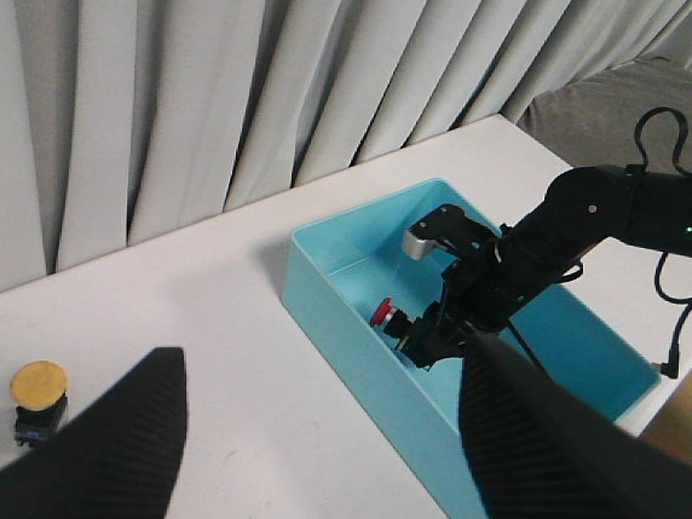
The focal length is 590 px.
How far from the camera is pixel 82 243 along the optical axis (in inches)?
23.38

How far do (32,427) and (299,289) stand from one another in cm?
25.9

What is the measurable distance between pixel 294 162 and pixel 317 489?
420 mm

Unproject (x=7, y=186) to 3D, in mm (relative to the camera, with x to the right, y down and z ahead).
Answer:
(-272, -58, 476)

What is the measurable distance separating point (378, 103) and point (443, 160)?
0.673 ft

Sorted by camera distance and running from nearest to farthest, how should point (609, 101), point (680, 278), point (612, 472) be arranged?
point (612, 472)
point (680, 278)
point (609, 101)

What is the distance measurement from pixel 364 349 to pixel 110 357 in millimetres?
237

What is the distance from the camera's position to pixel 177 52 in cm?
48.2

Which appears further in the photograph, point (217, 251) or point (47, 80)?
point (217, 251)

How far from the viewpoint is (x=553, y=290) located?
0.648 meters

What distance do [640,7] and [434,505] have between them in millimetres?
1096

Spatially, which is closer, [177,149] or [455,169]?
[177,149]

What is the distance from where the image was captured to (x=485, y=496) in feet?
0.337

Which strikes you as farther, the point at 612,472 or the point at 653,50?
the point at 653,50

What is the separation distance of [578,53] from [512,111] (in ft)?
0.616

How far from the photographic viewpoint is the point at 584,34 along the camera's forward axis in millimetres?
1055

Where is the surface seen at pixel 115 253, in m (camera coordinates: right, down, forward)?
(-0.247, -0.007, 0.638)

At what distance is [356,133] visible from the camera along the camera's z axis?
78.6 cm

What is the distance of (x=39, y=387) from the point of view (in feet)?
1.449

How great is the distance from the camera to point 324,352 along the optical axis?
618 mm

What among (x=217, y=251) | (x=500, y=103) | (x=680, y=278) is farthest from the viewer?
(x=500, y=103)

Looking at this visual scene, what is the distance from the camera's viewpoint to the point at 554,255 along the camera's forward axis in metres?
0.468

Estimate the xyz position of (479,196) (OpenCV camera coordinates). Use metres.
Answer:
(0.201, -0.095, 0.891)
